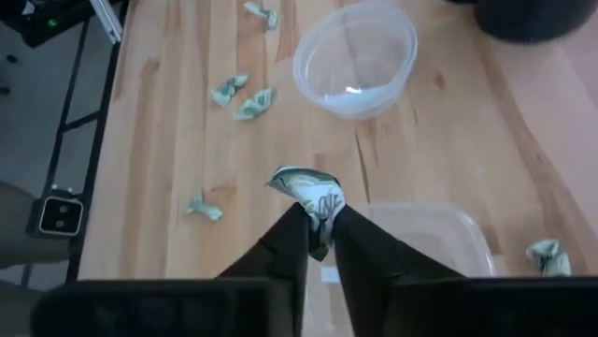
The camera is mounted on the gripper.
(1) depth of the spot at pixel column 107, row 169
Measure in metres. Round it.
Solution: Approx. 0.42 meters
(2) Quick one: the spot at pixel column 135, row 28 nearer the lens than the spot at pixel column 565, row 268?
Solution: No
(3) Roughly how far is the spot at pixel column 569, row 68 from the spot at pixel column 107, row 169 in the actual scene (metres)? Round it.
Solution: Approx. 0.52 meters
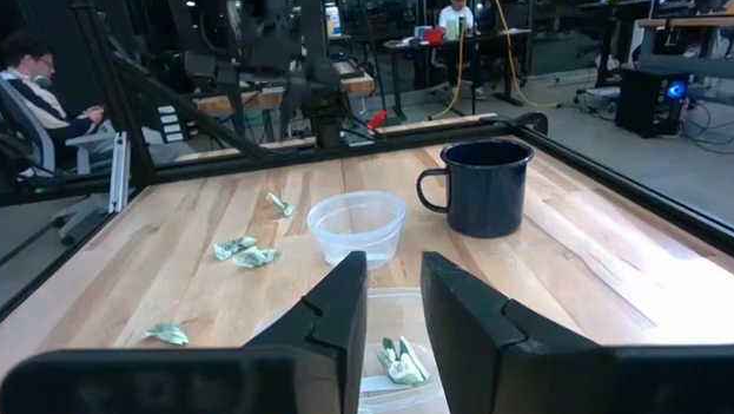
(4) depth of the spot at pixel column 722, row 186
Measure in metres. Round it.
Solution: Approx. 2.07 meters
(5) Quick one: the spot at pixel column 685, row 74 nearer the lens than the spot at pixel column 488, row 37?
Solution: Yes
(6) Roughly how far is the spot at pixel column 722, row 186 from the spot at pixel column 658, row 145 in the actual scene (metres)? Round it.
Solution: Approx. 0.71 meters
